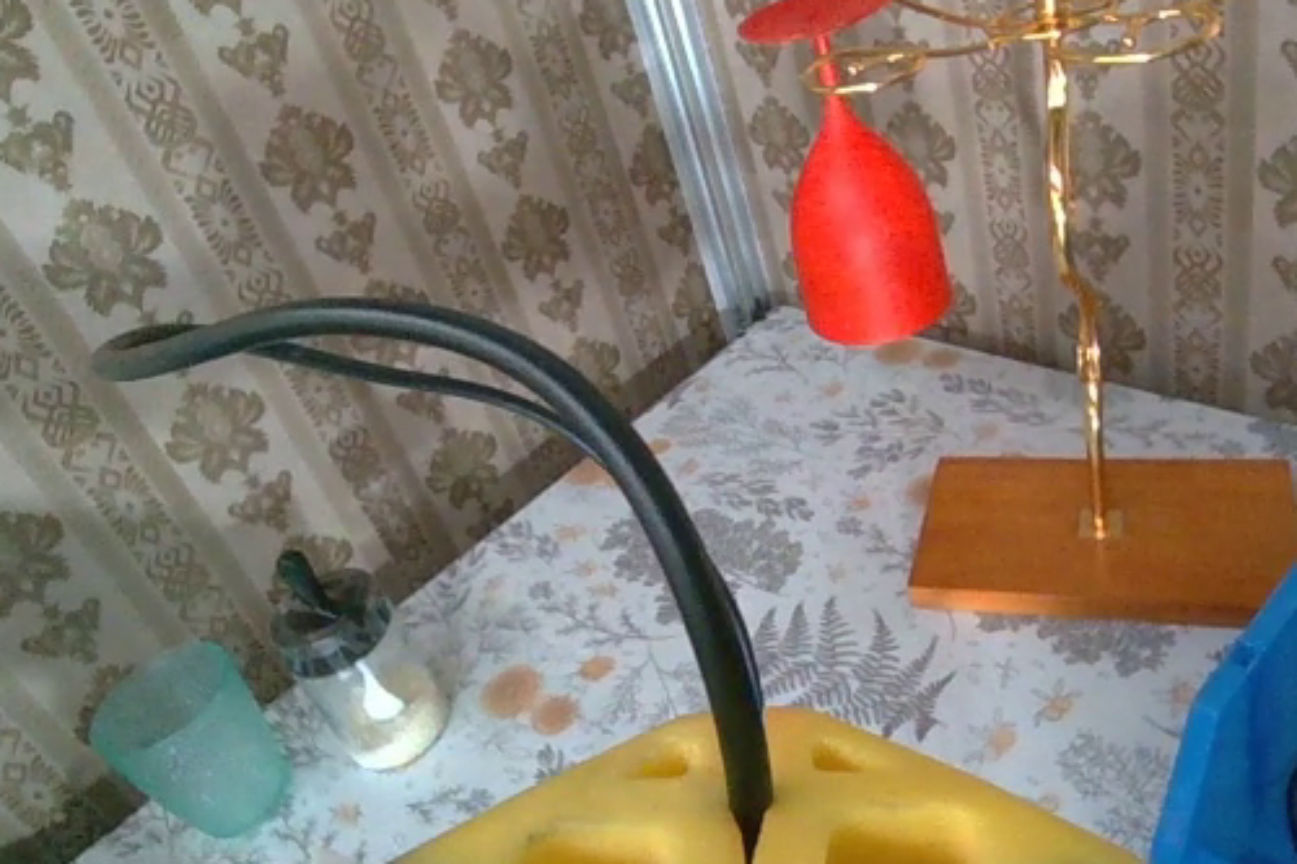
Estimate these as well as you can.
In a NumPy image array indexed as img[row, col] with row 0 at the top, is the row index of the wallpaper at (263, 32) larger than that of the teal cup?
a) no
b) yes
a)
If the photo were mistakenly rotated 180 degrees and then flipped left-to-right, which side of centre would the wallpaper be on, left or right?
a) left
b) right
a)
